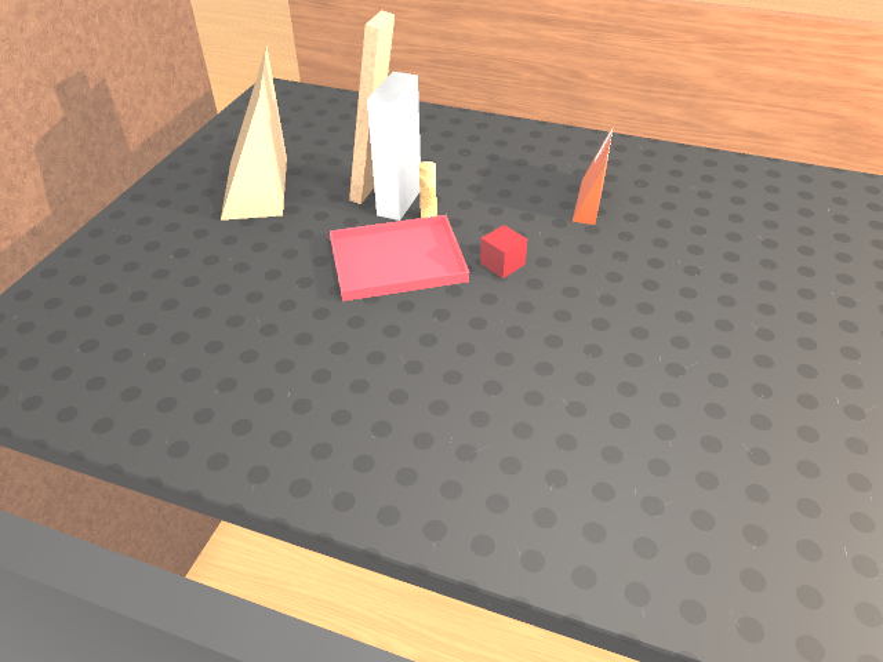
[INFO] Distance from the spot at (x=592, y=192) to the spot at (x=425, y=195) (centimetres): 19.8
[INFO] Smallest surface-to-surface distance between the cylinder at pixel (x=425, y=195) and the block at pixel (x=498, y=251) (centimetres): 9.6
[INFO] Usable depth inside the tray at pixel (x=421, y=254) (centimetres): 1.1
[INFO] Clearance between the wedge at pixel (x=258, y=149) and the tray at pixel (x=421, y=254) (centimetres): 8.3
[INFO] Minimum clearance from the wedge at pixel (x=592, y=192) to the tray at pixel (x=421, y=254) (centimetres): 15.2
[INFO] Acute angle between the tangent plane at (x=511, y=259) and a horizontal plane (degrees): 90
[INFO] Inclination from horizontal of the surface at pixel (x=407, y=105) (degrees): 90
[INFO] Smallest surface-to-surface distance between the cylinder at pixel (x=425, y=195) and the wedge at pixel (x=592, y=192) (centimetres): 16.7
